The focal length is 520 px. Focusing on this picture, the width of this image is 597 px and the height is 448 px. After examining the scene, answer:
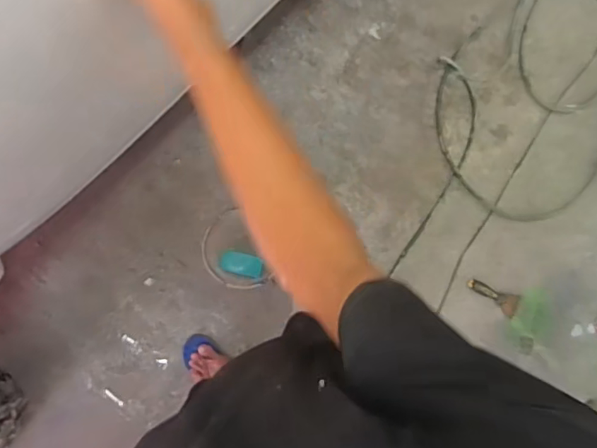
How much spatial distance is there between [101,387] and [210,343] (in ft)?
1.088

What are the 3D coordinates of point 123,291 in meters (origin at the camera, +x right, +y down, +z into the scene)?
(-0.504, 0.195, 1.551)

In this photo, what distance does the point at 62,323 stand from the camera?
1532 mm

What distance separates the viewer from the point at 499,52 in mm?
1491

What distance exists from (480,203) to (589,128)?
17.72 inches

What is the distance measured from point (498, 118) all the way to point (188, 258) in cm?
101.9

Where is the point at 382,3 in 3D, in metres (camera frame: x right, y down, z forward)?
(0.263, -0.687, 1.605)

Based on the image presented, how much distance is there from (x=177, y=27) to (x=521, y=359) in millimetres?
1471

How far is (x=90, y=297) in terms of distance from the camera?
153.8cm

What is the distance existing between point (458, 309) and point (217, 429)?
1307mm

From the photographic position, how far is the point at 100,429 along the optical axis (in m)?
1.567

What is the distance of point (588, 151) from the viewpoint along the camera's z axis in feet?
5.320

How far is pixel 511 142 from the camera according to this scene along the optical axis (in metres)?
1.588

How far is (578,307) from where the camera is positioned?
1602 millimetres

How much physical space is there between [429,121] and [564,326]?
0.766m

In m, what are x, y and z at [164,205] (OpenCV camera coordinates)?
(-0.387, -0.055, 1.552)

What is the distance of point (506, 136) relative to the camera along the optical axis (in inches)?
61.99

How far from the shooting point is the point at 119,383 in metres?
1.550
